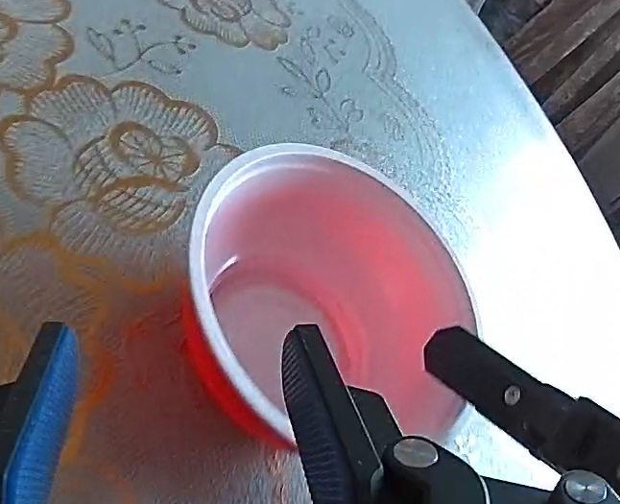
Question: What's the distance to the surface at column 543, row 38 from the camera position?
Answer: In this image, the depth of the surface at column 543, row 38 is roughly 83.3 inches.

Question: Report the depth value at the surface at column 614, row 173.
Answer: The surface at column 614, row 173 lies at roughly 82.2 inches from the camera.

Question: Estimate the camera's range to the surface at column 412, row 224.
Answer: The range from the camera to the surface at column 412, row 224 is 9.1 inches.

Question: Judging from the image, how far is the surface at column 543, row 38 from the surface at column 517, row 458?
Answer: A straight line from the surface at column 543, row 38 to the surface at column 517, row 458 would be 87.5 inches long.

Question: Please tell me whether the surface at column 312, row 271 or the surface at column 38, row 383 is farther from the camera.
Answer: Out of the surface at column 312, row 271 and the surface at column 38, row 383, the one further from the camera is the surface at column 312, row 271.

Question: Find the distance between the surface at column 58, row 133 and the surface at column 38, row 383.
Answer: The surface at column 38, row 383 lies at a distance from the surface at column 58, row 133 of about 6.2 inches.

